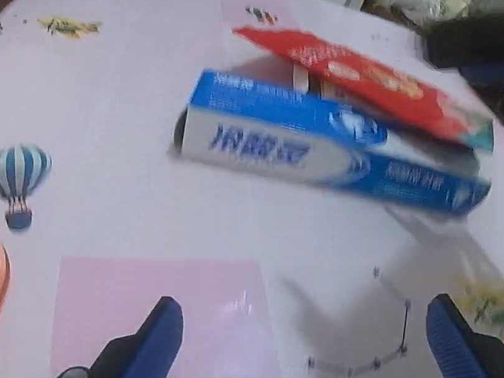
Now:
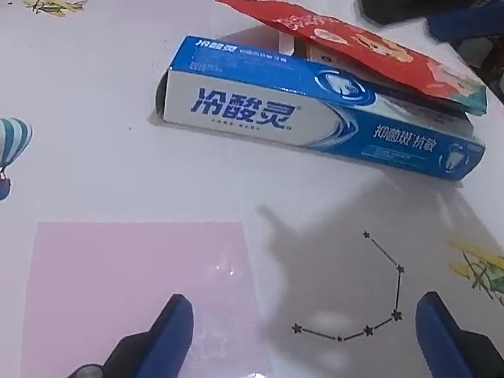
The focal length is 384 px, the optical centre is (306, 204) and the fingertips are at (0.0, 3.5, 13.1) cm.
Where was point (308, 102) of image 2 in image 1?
[322, 141]
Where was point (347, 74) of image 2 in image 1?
[360, 111]
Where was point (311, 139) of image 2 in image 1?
[324, 177]
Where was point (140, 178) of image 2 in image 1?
[160, 214]
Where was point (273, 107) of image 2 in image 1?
[288, 146]
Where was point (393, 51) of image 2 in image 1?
[404, 85]
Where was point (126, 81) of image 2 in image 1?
[143, 111]
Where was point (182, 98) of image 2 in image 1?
[201, 135]
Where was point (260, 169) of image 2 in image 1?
[275, 206]
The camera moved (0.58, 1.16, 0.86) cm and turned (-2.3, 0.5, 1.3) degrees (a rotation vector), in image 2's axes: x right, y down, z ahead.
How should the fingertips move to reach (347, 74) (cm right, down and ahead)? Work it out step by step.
Match in image 1: (360, 111)
Lens distortion: too large to triangulate
Depth by eye ≈ 22.9 cm
Right of the camera ≈ 2.6 cm
Down from the camera ≈ -8.1 cm
From the fingertips = (right, down, depth) - fingertips = (2.6, -8.1, 22.9) - (0.0, 3.5, 13.1) = (2.6, -11.6, 9.8) cm
Between the fingers? no
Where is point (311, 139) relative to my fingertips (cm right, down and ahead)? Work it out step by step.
Match in image 1: (324, 177)
Lens distortion: small
With the camera's turn undone = (324, 177) rotated by (2.3, -0.5, -1.3) degrees = (320, 161)
Disparity in y = 161 - 139 = 22 px
Pixels from centre = 161 - 204 = -43 px
Depth = (focal length * move down - pixels from centre * move ahead) / disparity = (384 * 1.16 - (-43) * 0.86) / 22 = (445.44 - (-36.98)) / 22 = 482.42 / 22 = 21.9 cm
Right of the camera = (x - centre x) * depth / focal length = (311 - 306) * 21.9 / 384 = 0.3 cm
Down from the camera = (y - centre y) * depth / focal length = (139 - 204) * 21.9 / 384 = -3.7 cm
From the fingertips = (right, down, depth) - fingertips = (0.3, -3.7, 21.9) - (0.0, 3.5, 13.1) = (0.3, -7.2, 8.8) cm
Between the fingers? no
